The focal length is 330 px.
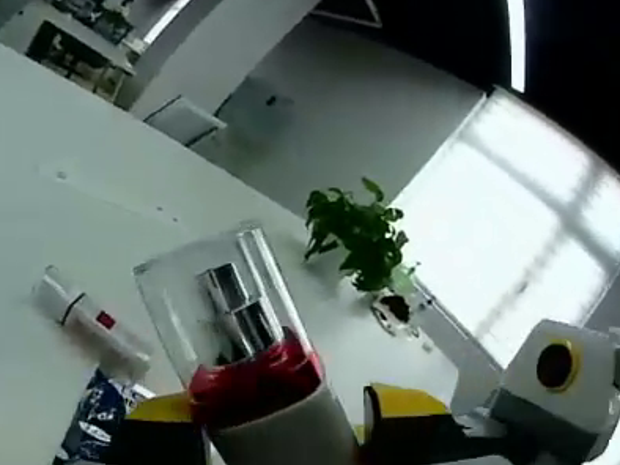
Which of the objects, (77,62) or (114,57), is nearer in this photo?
(114,57)

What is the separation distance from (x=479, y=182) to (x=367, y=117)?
1.151 m

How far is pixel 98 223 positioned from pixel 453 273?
94.00 inches

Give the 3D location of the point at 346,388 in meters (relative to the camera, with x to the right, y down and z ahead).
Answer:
(0.066, 0.267, 0.527)

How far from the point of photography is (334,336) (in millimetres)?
702

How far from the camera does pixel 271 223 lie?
1147 millimetres

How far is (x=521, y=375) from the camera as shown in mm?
146

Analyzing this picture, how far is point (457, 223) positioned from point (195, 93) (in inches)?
95.57

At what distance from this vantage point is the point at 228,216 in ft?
2.765

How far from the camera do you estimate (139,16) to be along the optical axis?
14.168 ft

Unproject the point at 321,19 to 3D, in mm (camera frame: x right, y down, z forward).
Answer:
(182, -2594, 3481)

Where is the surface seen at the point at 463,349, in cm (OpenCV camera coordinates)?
(110.0, 81.7, 208.7)

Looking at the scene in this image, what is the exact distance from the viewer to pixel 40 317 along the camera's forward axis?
7.80 inches

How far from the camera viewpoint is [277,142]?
3188 mm

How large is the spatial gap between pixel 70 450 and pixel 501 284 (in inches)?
100.35

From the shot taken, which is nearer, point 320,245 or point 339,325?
point 339,325

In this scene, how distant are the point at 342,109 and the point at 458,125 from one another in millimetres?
1096

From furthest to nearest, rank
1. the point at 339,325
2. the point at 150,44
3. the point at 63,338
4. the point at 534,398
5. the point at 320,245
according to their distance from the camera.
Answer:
the point at 150,44 > the point at 320,245 > the point at 339,325 > the point at 63,338 > the point at 534,398

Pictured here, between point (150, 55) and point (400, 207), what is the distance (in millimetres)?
2525

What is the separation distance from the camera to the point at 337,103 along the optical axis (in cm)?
304.0

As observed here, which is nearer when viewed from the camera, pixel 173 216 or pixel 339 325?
pixel 173 216

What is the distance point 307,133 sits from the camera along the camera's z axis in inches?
121.22

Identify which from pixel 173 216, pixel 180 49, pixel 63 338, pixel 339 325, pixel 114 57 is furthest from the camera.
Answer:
pixel 180 49
